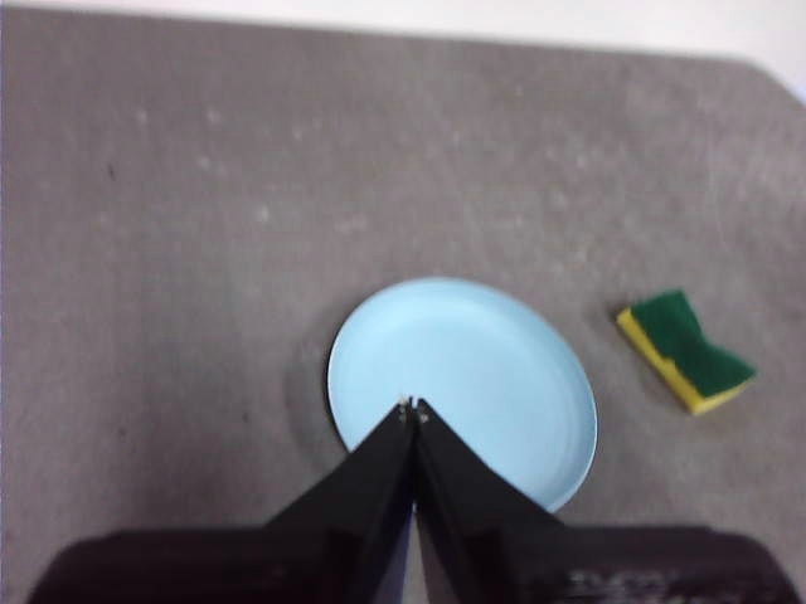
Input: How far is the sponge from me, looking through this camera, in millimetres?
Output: Approximately 479 millimetres
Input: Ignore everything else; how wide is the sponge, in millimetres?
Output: Approximately 51 millimetres
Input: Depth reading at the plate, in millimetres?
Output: Approximately 435 millimetres
